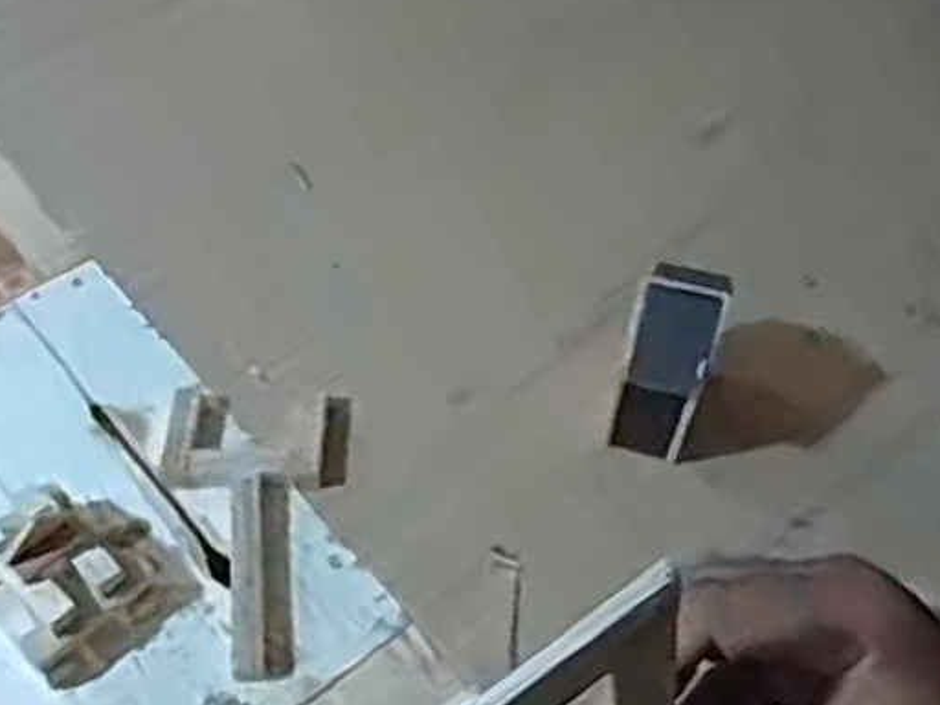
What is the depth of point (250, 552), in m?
0.76
